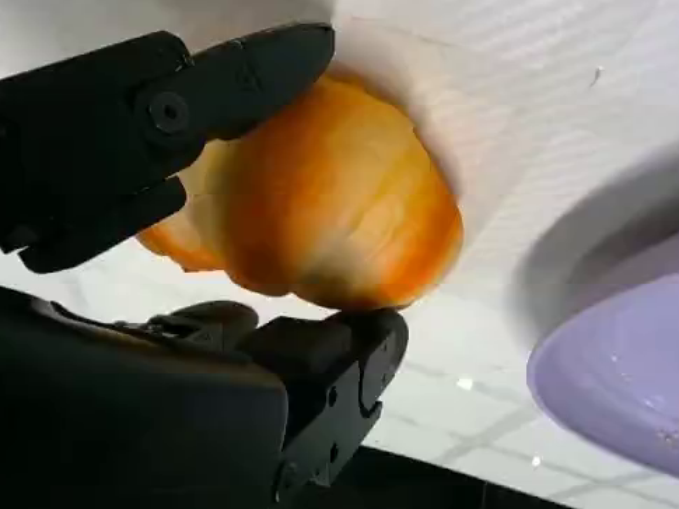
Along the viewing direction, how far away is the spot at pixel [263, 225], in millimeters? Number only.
128
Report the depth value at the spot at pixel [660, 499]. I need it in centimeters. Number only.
36.8
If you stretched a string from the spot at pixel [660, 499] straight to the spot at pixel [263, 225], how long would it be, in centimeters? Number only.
36.6
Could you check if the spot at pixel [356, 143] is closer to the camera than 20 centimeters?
Yes.
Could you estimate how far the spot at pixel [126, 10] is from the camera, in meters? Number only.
0.137
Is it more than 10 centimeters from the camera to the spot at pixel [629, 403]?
Yes.
